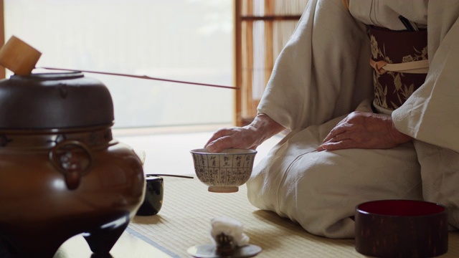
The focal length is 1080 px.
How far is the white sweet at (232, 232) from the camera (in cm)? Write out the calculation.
Endpoints: (210, 230), (249, 238)
Physical size: about 6.1 cm
Size in the image = sqrt((249 - 210)^2 + (238 - 230)^2) = 40 px
Distance = focal length * physical size / size in the image = 1080 * 6.1 / 40 = 164.7 cm
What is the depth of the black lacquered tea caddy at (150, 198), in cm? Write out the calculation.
Endpoints: (158, 176), (147, 216)
Physical size: about 7.9 cm
Size in the image = sqrt((158 - 147)^2 + (216 - 176)^2) = 41 px
Distance = focal length * physical size / size in the image = 1080 * 7.9 / 41 = 208.1 cm
